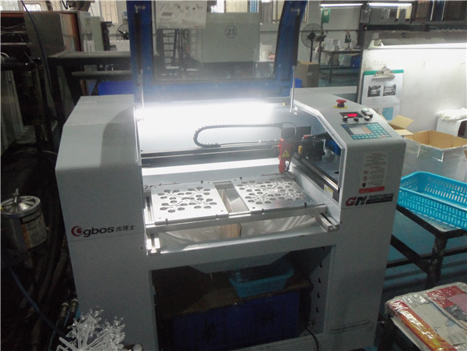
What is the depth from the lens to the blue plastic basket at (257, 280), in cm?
167.3
